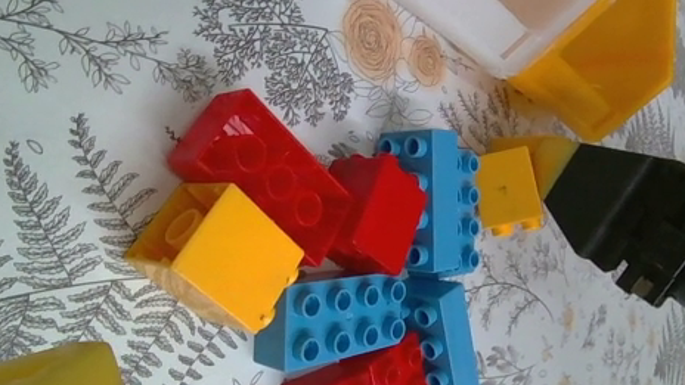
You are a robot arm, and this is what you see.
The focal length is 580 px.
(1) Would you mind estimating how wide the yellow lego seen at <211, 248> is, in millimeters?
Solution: around 48 mm
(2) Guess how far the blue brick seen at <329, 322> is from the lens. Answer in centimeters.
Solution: around 22.1 cm
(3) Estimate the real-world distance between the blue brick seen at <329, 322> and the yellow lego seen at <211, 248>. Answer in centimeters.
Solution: around 6.9 cm
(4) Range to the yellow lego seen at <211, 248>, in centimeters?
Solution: around 17.1 cm
